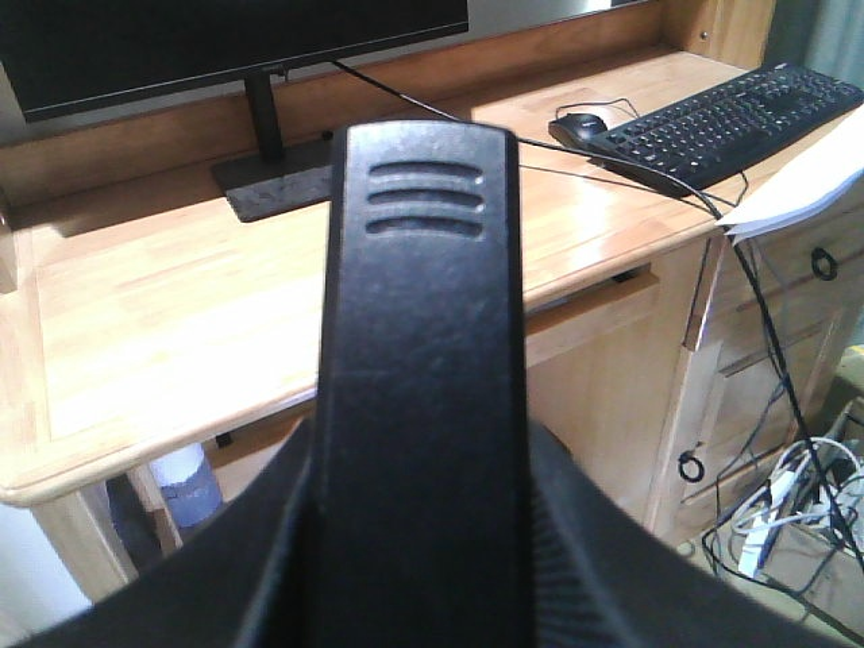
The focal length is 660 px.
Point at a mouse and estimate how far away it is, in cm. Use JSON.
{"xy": [574, 128], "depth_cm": 91.2}
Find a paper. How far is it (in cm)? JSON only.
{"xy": [829, 168], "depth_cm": 84.0}
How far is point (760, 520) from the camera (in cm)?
117.4
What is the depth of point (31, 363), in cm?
61.1
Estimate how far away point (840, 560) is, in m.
1.068
